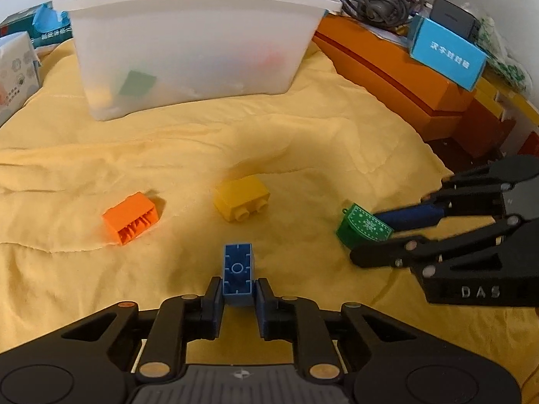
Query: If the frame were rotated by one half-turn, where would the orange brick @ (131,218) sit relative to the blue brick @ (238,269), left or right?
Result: right
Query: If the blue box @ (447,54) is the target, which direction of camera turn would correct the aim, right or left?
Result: right
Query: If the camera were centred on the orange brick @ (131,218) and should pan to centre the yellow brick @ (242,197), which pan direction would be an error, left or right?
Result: left
